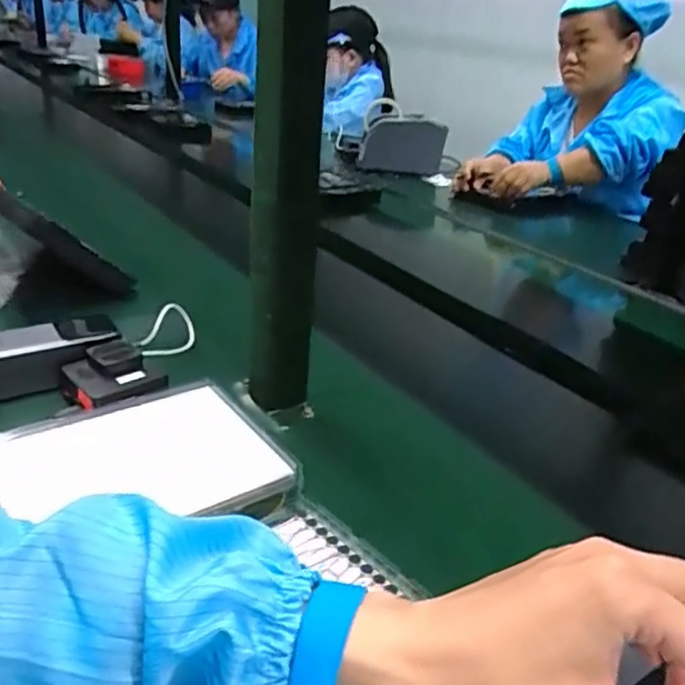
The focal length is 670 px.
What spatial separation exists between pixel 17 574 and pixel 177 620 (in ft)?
0.238

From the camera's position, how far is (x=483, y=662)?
0.789 ft

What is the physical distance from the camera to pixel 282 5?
49.4cm

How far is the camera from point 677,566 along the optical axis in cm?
26.0

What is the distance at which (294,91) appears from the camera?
544mm

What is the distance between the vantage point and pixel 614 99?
1.479 metres

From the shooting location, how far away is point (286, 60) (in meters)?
0.528

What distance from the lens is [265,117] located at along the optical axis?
560mm

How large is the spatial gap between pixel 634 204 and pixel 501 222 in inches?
13.18

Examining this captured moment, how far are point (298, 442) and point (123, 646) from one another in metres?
0.358

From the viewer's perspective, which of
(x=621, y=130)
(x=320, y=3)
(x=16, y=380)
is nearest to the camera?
(x=320, y=3)

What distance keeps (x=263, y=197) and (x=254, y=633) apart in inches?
16.28

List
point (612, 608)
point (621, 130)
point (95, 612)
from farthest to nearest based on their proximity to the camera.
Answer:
point (621, 130) > point (95, 612) > point (612, 608)

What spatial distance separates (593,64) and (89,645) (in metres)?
1.594

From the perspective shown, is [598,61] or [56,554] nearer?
[56,554]

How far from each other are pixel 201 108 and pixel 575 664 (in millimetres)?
2791

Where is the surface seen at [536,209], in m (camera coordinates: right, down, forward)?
(0.432, -0.295, 1.489)

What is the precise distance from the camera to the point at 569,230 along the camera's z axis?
150.5 centimetres

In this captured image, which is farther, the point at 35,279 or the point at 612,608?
the point at 35,279

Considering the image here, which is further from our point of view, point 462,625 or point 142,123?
point 142,123

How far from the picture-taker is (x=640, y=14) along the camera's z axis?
1406mm

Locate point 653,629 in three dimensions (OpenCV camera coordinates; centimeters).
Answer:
(11.0, 10.2, 23.8)

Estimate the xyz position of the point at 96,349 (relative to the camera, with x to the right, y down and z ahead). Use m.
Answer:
(-0.238, 0.007, 0.649)
